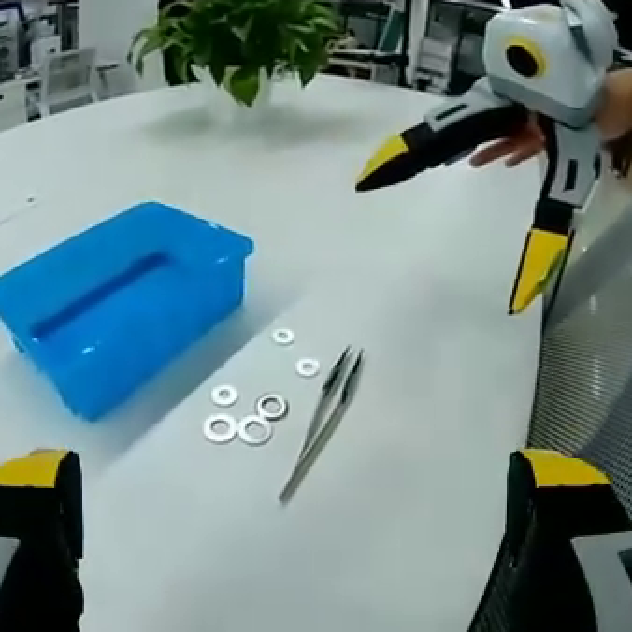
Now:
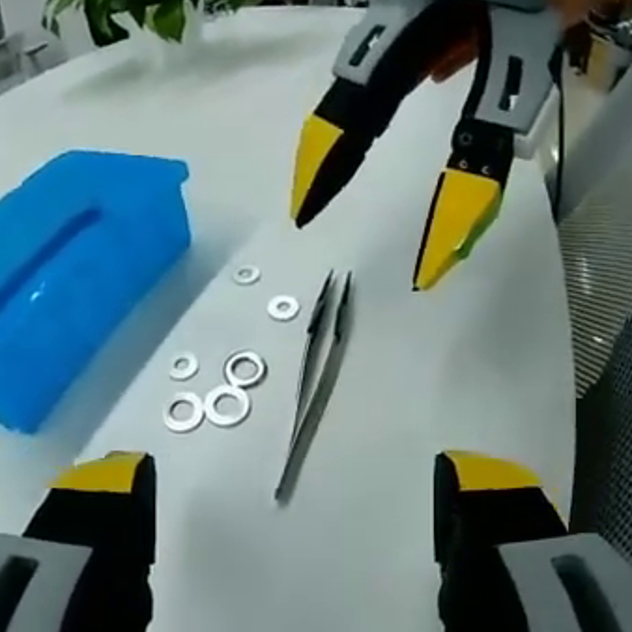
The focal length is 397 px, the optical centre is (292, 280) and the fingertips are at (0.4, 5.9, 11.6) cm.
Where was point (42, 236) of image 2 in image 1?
[119, 266]
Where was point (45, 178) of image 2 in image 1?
[128, 220]
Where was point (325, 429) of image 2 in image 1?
[323, 459]
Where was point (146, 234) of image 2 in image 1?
[209, 288]
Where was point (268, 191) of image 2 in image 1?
[310, 269]
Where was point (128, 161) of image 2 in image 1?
[202, 226]
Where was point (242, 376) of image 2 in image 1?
[269, 411]
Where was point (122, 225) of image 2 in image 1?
[190, 275]
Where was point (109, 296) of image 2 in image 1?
[174, 330]
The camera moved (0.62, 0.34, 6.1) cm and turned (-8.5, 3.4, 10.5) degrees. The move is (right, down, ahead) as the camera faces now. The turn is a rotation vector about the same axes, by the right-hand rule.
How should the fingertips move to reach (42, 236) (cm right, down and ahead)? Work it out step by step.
In image 1: (119, 266)
Lens distortion: too large to triangulate
Depth: about 23.5 cm
Right of the camera: about -17.4 cm
Down from the camera: about -3.0 cm
From the fingertips = (right, down, depth) - fingertips = (-17.4, -3.0, 23.5) - (0.4, 5.9, 11.6) = (-17.8, -8.9, 11.9) cm
Is that point where the fingertips would close? no
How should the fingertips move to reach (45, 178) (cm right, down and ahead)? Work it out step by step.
In image 1: (128, 220)
Lens distortion: too large to triangulate
Depth: about 22.8 cm
Right of the camera: about -17.0 cm
Down from the camera: about -7.0 cm
From the fingertips = (right, down, depth) - fingertips = (-17.0, -7.0, 22.8) - (0.4, 5.9, 11.6) = (-17.4, -12.9, 11.2) cm
Is that point where the fingertips would close? no
